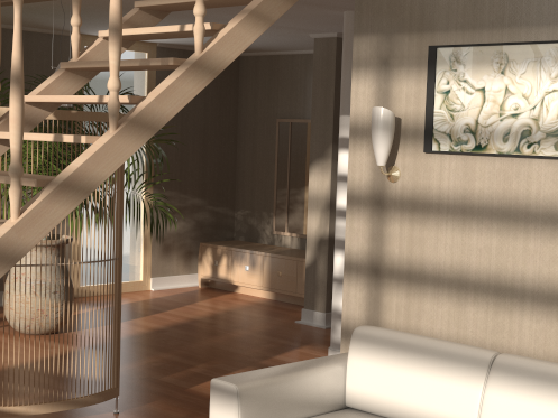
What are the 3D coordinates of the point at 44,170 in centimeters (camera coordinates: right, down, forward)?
(-173, -28, 750)

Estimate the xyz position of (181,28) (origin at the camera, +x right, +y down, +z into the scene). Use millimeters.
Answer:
(-435, -809, 4505)

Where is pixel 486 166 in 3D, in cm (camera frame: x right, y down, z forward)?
(91, -19, 434)

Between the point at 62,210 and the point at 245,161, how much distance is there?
6628 millimetres

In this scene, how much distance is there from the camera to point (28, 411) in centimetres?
509

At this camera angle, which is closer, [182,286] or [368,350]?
[368,350]

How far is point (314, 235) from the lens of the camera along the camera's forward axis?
27.0ft

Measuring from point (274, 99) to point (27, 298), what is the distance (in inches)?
145

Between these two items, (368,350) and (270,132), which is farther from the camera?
(270,132)

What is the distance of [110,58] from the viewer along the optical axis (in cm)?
395

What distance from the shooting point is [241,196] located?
10461 millimetres

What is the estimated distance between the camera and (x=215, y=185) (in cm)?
1033

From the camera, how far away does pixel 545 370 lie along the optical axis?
3.67 meters

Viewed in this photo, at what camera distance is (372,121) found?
15.2ft

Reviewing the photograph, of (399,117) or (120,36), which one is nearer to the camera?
(120,36)

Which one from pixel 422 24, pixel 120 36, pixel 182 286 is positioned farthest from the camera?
pixel 182 286

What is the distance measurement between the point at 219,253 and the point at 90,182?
600cm

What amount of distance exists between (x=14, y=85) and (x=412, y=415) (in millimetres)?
2010

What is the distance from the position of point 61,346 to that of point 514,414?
4.24m

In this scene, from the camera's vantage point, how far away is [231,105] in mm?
10403

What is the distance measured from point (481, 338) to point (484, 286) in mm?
238

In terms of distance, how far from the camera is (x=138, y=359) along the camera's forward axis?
6.84 metres

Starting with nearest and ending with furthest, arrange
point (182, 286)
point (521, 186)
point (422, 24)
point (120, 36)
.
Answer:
point (120, 36)
point (521, 186)
point (422, 24)
point (182, 286)
